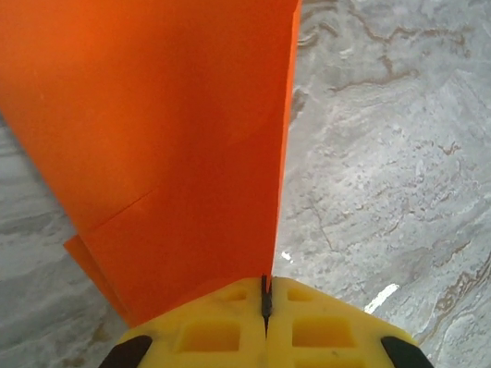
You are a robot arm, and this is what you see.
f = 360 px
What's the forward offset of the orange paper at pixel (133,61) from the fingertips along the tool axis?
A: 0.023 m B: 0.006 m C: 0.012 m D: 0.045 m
A
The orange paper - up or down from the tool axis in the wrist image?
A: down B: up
B
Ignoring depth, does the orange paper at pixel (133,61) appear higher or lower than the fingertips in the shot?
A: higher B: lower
A
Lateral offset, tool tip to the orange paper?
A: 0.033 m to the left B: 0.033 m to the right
A
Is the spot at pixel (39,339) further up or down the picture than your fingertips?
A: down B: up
A
